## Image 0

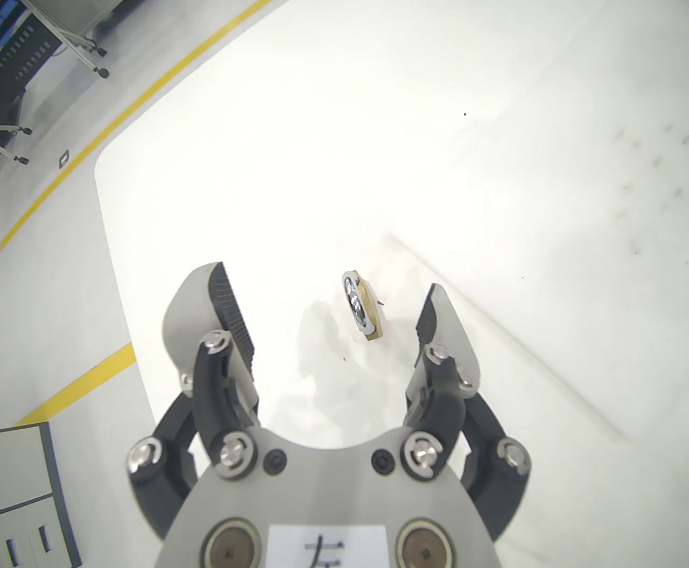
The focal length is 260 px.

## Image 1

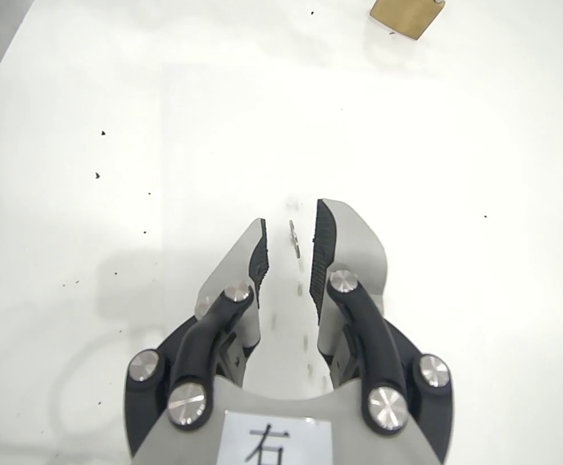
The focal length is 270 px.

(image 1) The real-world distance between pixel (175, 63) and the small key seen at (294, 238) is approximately 5.4 inches.
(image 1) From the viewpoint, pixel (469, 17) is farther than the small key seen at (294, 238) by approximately 2.2 inches.
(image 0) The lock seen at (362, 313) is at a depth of 6.5 inches.
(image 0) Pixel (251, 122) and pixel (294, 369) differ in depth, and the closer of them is pixel (294, 369).
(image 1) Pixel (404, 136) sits 7.2 inches from the camera.
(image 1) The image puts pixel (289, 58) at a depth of 7.0 inches.
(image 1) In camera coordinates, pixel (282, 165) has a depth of 6.5 inches.
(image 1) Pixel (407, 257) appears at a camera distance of 6.7 inches.
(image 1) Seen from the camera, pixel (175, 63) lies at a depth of 6.5 inches.
